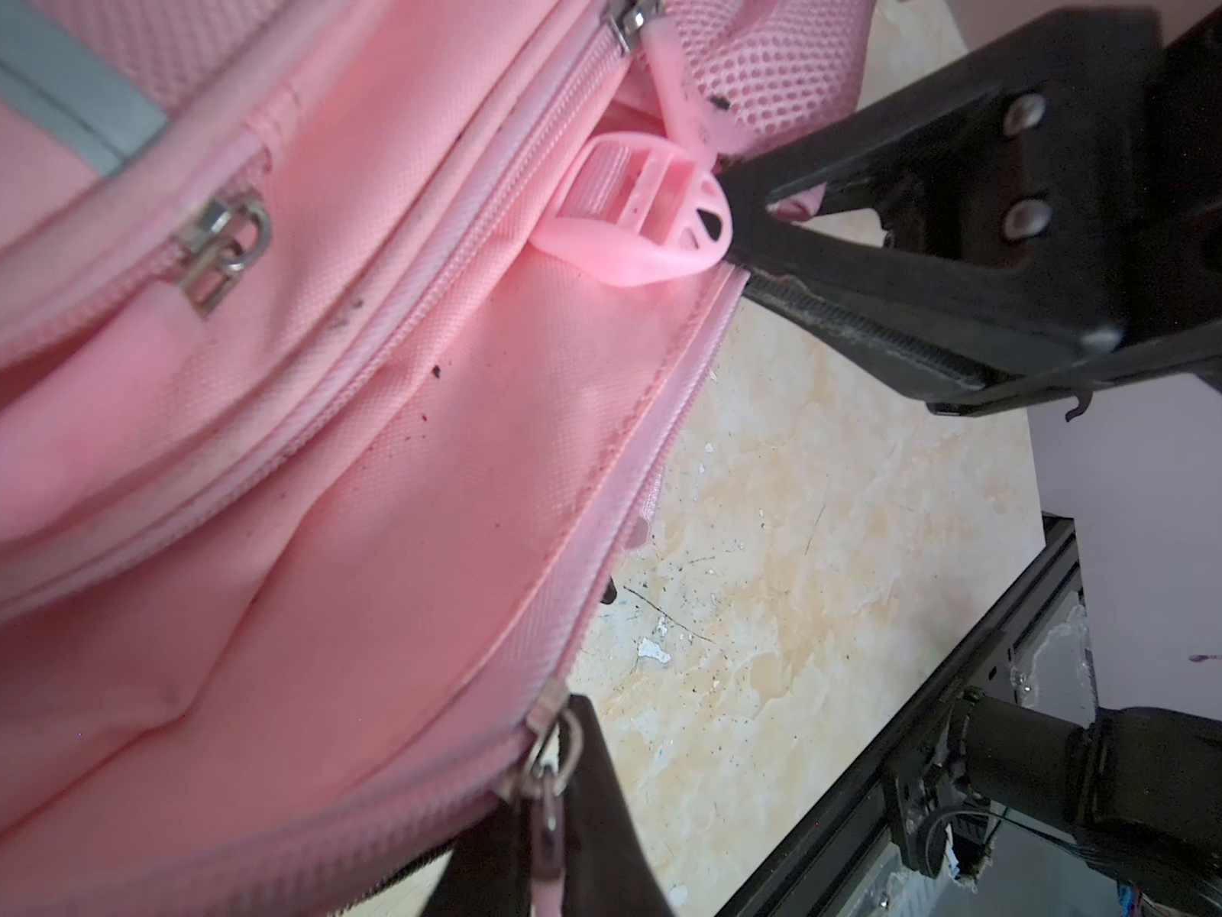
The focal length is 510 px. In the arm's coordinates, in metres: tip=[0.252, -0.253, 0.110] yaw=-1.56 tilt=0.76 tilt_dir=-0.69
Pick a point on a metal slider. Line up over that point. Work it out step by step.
Metal slider: pixel (544, 743)
Spot straight below the gripper: (390, 619)
Offset right in the picture ≈ -0.010 m, ignoring height (the point only appears right of the landing spot because of the viewpoint)
Offset up in the picture ≈ 0.007 m, ignoring height (the point only appears below the landing spot because of the viewpoint)
Picture right, in the arm's axes = (cos(yaw), sin(yaw)) = (cos(-1.56), sin(-1.56)) = (0.011, -1.000)
Picture up, in the arm's axes = (-sin(yaw), cos(yaw)) = (1.000, 0.011)
Move = offset right × picture right + offset up × picture up = -0.010 × (0.011, -1.000) + 0.007 × (1.000, 0.011) = (0.007, 0.010) m
New position = tip + move = (0.252, -0.253) + (0.007, 0.010) = (0.259, -0.243) m
Distance to move = √(0.007² + 0.010²) = 0.012 m
Lined up before moving (within 0.02 m)? 0.012 < 0.02, so yes
